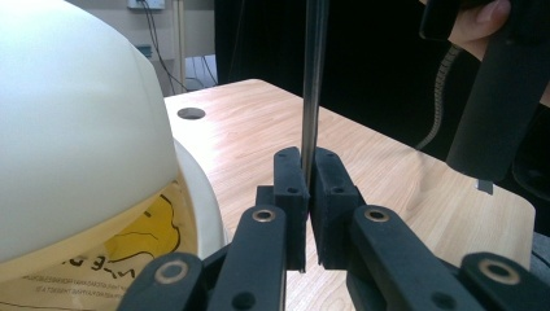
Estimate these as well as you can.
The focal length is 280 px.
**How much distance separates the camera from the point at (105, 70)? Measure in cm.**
7.8 centimeters.

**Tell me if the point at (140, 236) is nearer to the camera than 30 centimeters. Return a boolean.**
True

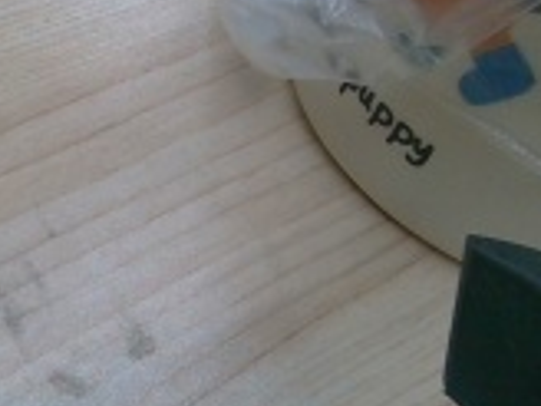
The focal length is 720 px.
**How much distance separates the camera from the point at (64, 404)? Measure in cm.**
12.8 centimeters.

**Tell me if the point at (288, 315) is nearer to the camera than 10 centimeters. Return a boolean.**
False

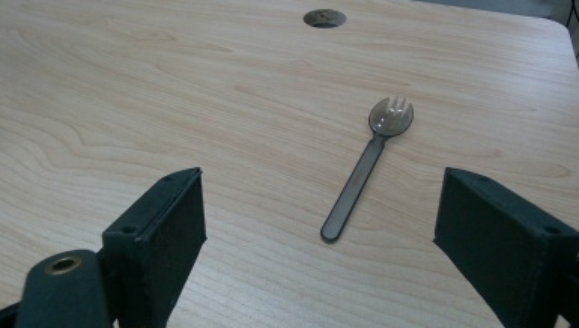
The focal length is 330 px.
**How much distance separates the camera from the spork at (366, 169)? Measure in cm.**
21.4 centimeters.

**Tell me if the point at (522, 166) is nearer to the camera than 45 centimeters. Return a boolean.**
True

